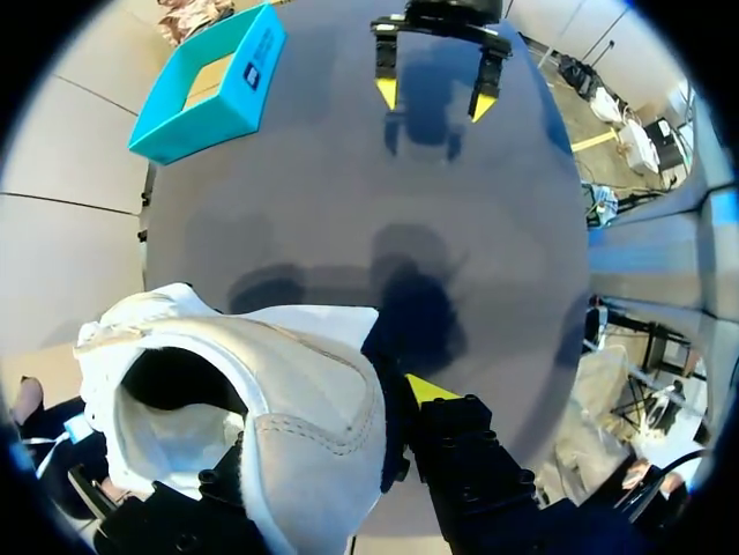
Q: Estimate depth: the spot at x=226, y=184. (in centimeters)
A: 38.4 cm
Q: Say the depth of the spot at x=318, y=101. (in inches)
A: 14.2 in
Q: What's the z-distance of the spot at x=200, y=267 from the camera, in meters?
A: 0.396 m
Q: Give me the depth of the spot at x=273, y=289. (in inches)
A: 15.0 in
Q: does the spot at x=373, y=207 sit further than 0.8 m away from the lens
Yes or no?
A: no
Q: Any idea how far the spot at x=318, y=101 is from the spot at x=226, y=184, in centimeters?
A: 23.5 cm
